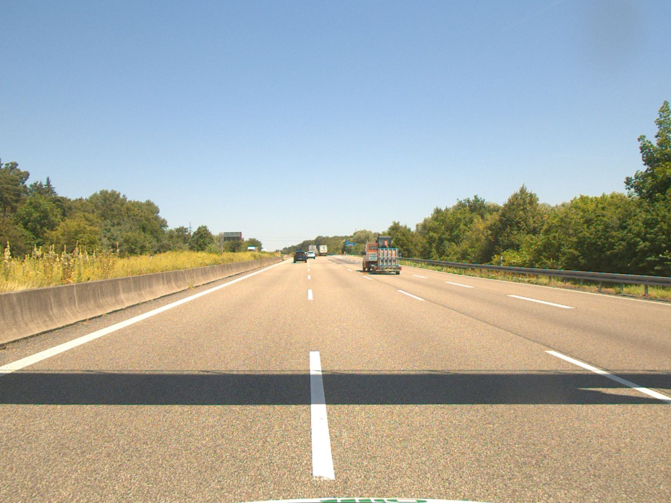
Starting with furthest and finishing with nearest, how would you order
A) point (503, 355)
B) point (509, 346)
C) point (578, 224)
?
point (578, 224), point (509, 346), point (503, 355)

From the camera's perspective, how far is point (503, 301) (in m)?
22.2

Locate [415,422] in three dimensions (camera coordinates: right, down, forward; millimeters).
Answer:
(731, 1487, 6166)

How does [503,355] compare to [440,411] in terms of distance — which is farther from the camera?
[503,355]

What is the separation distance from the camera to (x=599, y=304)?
2051 cm

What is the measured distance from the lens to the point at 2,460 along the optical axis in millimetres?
4994

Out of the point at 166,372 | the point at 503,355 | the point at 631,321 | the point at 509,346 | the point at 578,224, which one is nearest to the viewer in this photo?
the point at 166,372

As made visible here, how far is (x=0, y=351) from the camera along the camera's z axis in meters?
10.1

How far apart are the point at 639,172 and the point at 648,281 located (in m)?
12.4

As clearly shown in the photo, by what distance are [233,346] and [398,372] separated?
3.46 meters

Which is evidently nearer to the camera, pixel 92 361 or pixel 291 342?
pixel 92 361

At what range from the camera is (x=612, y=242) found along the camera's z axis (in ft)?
104

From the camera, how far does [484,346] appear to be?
1143 cm

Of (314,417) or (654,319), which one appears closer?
(314,417)

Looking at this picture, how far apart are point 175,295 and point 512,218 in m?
39.0

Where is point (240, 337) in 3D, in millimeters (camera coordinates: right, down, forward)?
(-1718, 1481, 12266)

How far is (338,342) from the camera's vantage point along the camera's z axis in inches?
464

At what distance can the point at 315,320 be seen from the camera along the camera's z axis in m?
15.6

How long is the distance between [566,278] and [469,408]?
1114 inches

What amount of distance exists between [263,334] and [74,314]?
164 inches

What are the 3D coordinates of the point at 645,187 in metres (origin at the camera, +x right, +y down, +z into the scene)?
(15.56, -3.07, 33.88)

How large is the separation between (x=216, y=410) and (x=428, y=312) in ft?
38.3

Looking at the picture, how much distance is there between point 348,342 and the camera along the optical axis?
464 inches
